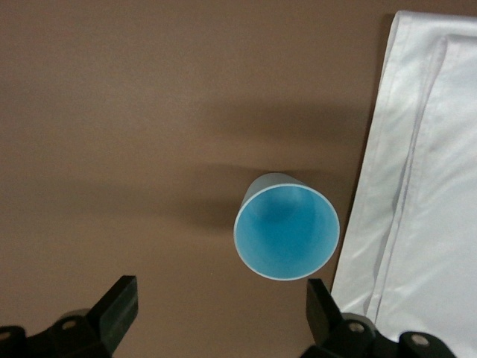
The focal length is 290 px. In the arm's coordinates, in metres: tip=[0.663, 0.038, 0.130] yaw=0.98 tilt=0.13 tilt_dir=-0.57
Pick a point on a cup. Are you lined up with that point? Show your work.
Cup: pixel (287, 235)
Spot straight below the gripper: (230, 215)
Error right in the picture ≈ 0.055 m
Error up in the picture ≈ -0.012 m
Picture right, in the arm's axes = (cos(yaw), sin(yaw)) = (cos(0.98), sin(0.98)) = (0.557, 0.830)
Picture up, in the arm's axes = (-sin(yaw), cos(yaw)) = (-0.830, 0.557)
Move = error right × picture right + error up × picture up = 0.055 × (0.557, 0.830) + (-0.012) × (-0.830, 0.557) = (0.041, 0.039) m
Goal = tip + move = (0.663, 0.038) + (0.041, 0.039) = (0.704, 0.077) m
Distance to move = √(0.041² + 0.039²) = 0.057 m
Lined up (within 0.02 m)? 0.057 ≥ 0.02, so no
